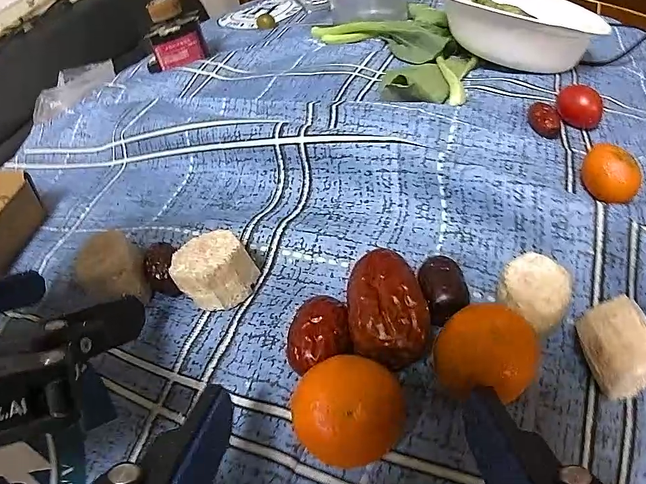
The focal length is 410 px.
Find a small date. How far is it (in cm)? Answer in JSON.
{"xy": [320, 335], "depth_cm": 13.6}
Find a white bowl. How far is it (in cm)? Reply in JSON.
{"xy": [552, 40], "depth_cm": 23.0}
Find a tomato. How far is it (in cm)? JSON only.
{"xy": [578, 104], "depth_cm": 21.0}
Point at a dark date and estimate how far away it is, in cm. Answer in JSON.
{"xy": [440, 274], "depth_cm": 14.4}
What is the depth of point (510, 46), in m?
0.249
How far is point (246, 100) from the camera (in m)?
0.254
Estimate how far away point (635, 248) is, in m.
0.127
